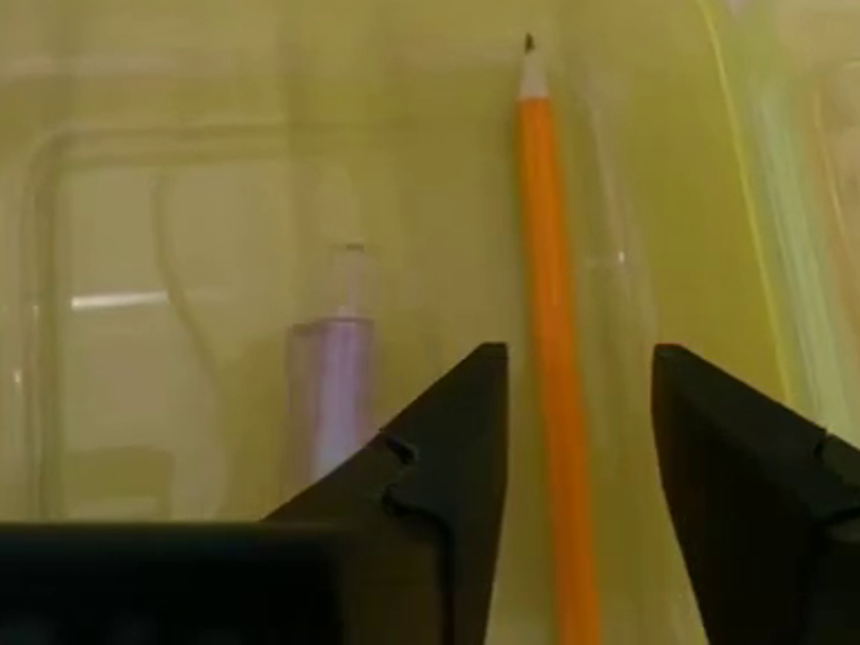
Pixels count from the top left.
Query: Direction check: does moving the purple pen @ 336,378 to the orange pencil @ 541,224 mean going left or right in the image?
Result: right
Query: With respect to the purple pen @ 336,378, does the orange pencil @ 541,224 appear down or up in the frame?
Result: up
